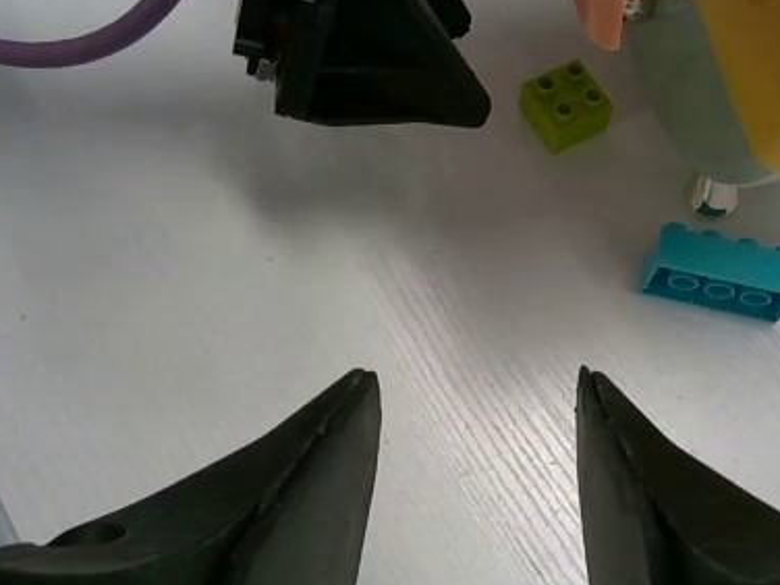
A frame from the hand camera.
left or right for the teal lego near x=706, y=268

right

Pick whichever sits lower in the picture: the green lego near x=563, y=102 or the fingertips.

the fingertips

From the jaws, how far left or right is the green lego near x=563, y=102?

29 mm right

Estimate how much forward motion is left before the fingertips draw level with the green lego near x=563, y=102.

224 mm

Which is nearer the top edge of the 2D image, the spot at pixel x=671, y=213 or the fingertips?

the spot at pixel x=671, y=213

